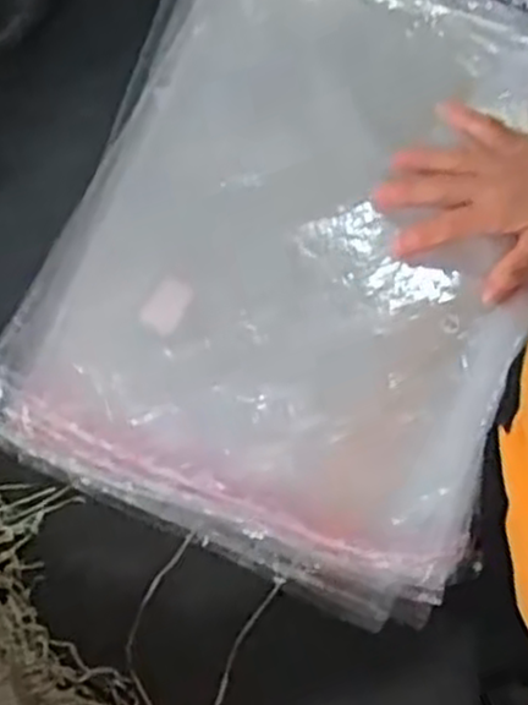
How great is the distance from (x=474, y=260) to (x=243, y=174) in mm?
165

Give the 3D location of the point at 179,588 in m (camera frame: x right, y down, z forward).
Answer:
(-0.054, 0.151, 0.590)

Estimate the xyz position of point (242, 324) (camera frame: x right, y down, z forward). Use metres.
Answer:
(-0.014, -0.017, 0.615)

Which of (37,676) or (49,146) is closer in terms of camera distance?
(37,676)

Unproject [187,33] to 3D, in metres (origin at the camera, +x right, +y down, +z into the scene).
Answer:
(-0.052, -0.214, 0.653)

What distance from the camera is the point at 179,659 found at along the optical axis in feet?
1.89

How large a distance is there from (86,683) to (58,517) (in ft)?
0.35

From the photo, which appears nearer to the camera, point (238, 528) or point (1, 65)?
point (238, 528)

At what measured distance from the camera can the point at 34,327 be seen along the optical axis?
0.61 metres

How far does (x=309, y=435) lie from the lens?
0.59 m

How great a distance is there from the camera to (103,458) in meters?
0.59

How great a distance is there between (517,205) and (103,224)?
27.1 cm

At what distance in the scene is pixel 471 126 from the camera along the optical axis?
2.179ft

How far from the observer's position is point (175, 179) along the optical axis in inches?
24.98

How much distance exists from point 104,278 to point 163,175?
0.08 metres

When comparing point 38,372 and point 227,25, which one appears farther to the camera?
point 227,25

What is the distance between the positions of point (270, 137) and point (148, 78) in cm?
9.1

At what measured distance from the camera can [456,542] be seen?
53.8cm

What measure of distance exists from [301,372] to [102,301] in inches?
5.33

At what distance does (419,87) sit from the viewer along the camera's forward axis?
2.186 ft

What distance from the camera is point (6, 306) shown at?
2.137 feet
